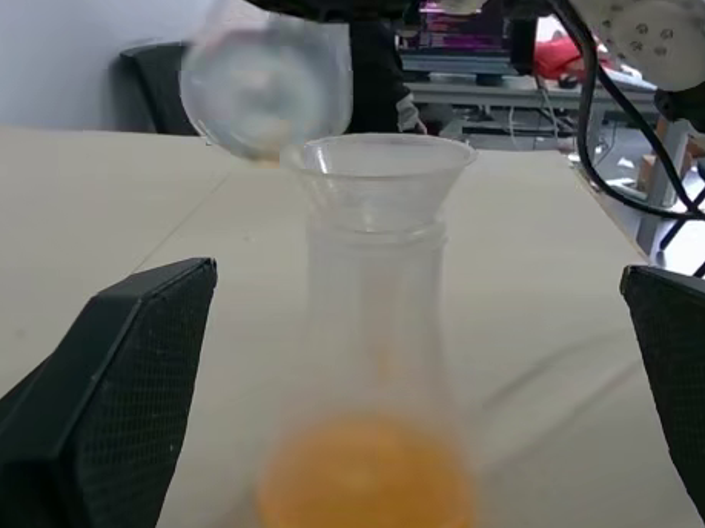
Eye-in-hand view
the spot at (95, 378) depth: 6.4 cm
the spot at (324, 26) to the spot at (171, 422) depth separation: 18.4 cm
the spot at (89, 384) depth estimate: 6.3 cm
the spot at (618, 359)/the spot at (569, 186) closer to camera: The spot at (618, 359)
